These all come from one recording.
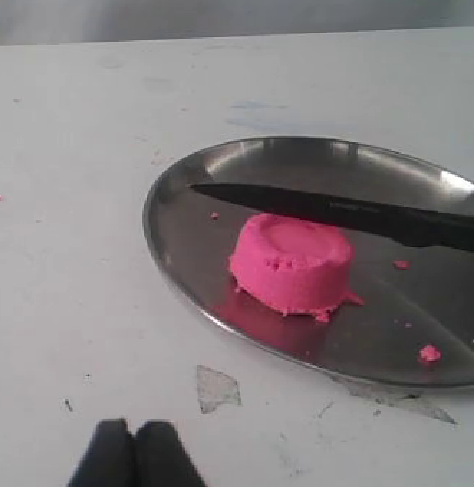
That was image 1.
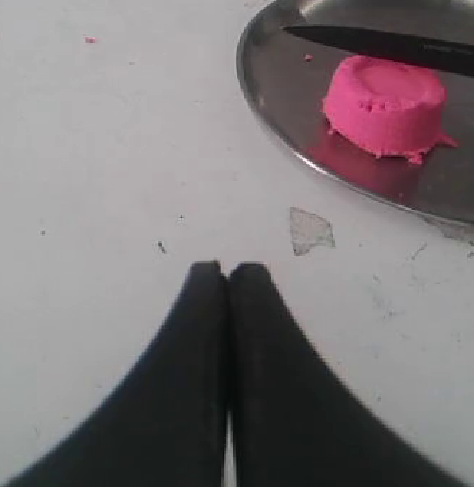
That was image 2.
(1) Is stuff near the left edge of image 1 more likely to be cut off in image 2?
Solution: no
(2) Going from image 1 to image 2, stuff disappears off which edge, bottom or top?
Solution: top
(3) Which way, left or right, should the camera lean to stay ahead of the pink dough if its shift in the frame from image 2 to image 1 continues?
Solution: left
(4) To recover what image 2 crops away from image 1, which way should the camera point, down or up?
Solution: up
